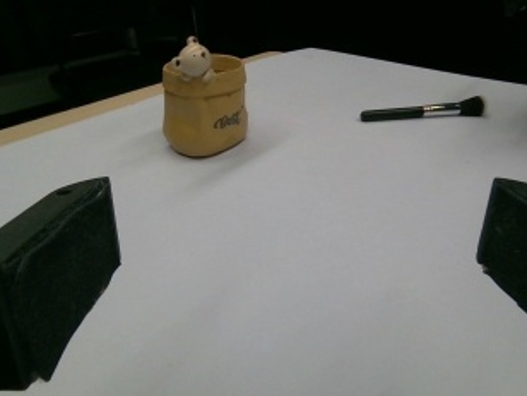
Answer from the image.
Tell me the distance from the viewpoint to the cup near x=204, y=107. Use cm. 32.7
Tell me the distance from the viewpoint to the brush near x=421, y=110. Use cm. 42.6
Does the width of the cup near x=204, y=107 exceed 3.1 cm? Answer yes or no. yes
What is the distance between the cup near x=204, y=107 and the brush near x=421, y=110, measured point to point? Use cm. 25.4
